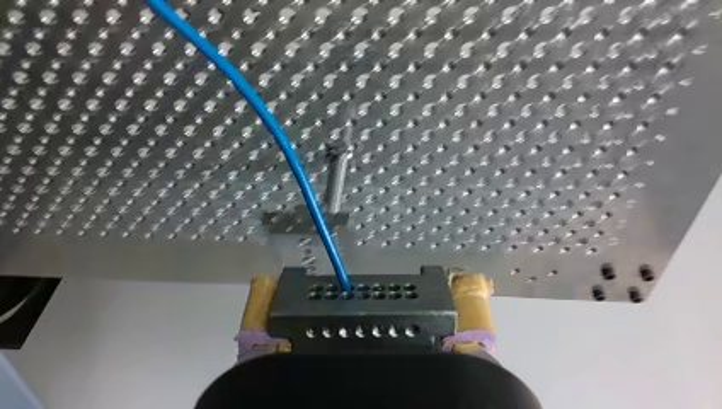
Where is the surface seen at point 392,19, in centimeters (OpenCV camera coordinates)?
(1.6, -11.0, 28.3)

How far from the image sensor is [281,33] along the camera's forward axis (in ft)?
0.96

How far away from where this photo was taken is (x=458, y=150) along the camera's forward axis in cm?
34.5

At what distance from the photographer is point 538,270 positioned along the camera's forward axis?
1.402 feet

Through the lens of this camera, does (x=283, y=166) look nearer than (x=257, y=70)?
No

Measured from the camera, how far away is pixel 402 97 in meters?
0.32

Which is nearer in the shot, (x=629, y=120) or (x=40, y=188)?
(x=629, y=120)

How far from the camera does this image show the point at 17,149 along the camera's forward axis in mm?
374

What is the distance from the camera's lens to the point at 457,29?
0.28 metres

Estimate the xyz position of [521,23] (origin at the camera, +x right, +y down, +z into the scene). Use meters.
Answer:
(0.086, -0.106, 0.279)

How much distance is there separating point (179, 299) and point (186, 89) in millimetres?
417

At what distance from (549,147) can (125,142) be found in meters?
0.29

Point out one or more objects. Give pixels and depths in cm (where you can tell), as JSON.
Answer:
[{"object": "connector", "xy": [361, 305]}, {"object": "blue cable", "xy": [286, 149]}, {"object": "thin grey post", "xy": [338, 179], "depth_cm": 34.7}]

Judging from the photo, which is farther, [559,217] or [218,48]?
[559,217]

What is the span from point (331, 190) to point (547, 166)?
0.483 feet

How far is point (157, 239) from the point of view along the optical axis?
0.44 metres

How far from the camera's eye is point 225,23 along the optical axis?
0.950 ft

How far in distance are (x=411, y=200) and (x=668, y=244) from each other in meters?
0.20
